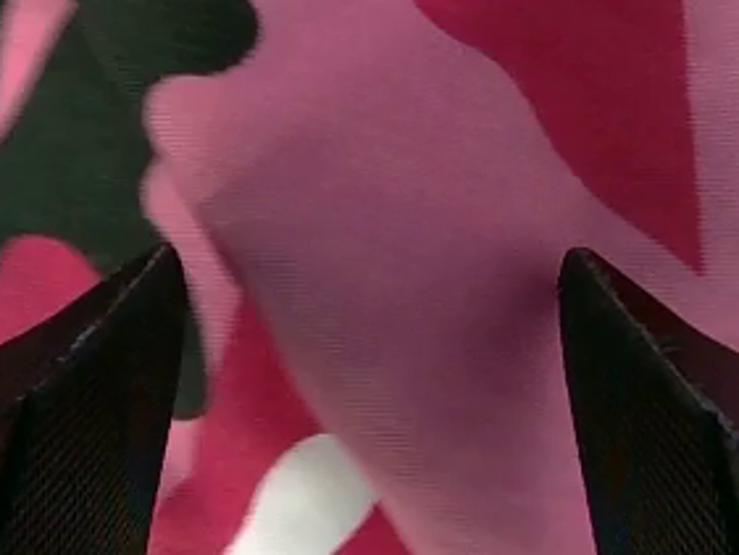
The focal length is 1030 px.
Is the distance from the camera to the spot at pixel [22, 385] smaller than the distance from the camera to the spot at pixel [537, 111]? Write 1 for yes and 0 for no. 1
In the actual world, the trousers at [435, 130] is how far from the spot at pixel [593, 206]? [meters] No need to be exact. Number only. 0.03
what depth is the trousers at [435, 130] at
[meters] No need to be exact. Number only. 0.15
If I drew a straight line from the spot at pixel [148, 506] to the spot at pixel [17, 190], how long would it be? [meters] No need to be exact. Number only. 0.06
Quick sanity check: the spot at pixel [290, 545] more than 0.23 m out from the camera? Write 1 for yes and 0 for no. 0
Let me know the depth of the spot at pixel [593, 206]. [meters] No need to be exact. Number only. 0.15
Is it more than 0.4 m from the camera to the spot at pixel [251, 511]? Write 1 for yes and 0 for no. 0
